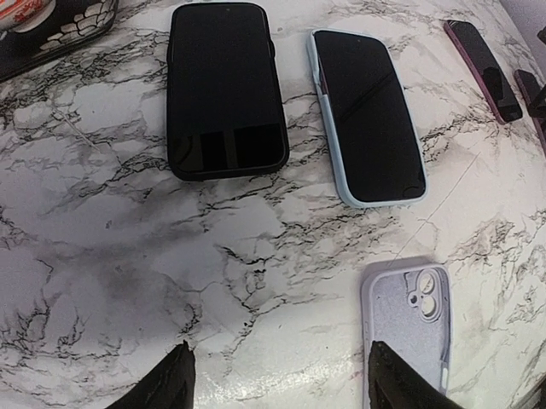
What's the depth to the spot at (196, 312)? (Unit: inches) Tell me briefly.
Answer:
In camera coordinates, the spot at (196, 312) has a depth of 6.3 in.
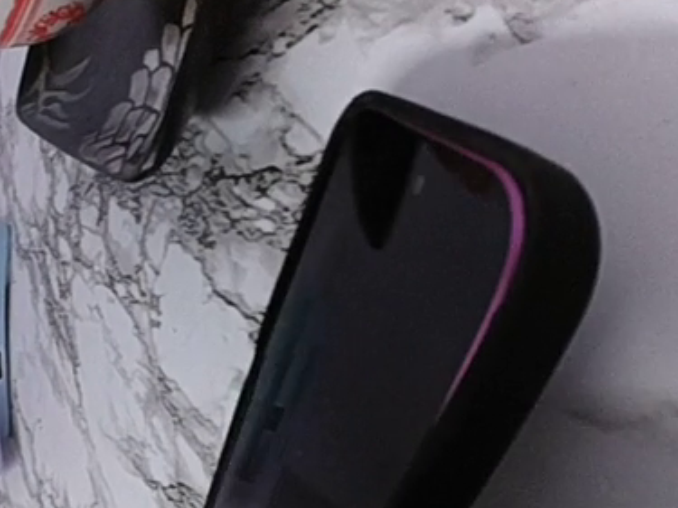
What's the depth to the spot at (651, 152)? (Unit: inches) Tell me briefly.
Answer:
In camera coordinates, the spot at (651, 152) has a depth of 3.4 in.
